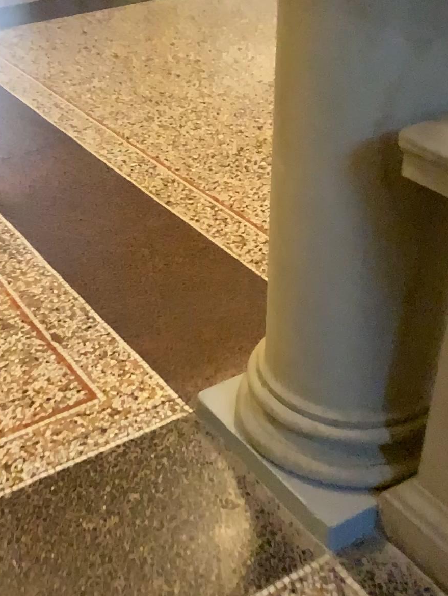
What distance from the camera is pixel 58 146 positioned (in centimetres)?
355

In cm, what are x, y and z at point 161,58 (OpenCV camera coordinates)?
(-35, -132, 453)

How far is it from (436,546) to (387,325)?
0.44m

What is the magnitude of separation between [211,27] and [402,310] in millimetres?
3727

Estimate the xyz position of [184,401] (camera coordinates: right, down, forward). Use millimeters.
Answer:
(-102, 270, 2087)

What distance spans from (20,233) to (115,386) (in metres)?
0.97

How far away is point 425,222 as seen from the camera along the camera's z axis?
1.50 m

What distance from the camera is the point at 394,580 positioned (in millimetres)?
1635

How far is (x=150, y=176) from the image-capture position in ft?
10.7

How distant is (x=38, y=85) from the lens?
13.9ft

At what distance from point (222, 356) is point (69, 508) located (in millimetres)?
656

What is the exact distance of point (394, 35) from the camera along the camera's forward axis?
128 centimetres

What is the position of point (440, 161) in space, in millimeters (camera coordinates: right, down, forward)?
(324, -204, 1249)

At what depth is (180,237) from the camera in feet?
9.31

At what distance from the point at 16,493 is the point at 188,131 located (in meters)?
2.21

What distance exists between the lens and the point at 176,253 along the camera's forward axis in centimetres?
275

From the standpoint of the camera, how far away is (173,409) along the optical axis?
81.3 inches

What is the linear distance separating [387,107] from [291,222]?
290 mm
